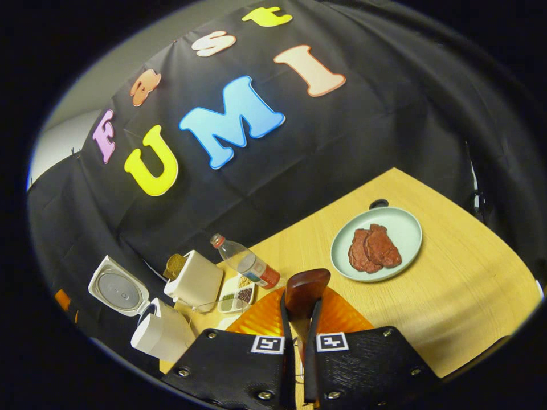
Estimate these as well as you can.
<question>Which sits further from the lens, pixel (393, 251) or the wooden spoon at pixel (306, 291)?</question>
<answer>Pixel (393, 251).</answer>
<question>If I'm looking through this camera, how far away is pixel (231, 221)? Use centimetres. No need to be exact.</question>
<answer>79 centimetres.</answer>
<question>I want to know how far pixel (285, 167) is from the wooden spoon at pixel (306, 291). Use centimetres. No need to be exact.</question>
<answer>61 centimetres.</answer>
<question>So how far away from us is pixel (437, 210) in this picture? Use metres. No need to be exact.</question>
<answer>0.27 metres.</answer>
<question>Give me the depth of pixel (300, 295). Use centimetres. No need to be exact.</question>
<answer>10 centimetres.</answer>
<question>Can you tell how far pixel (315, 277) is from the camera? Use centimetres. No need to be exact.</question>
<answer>10 centimetres.</answer>
